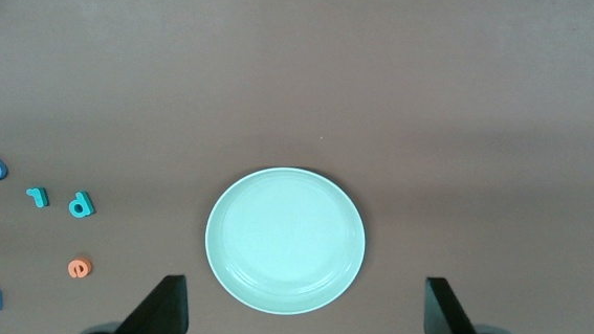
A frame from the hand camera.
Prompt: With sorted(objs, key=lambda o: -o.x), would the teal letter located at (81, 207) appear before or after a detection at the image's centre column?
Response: After

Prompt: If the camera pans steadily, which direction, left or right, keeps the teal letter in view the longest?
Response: Left

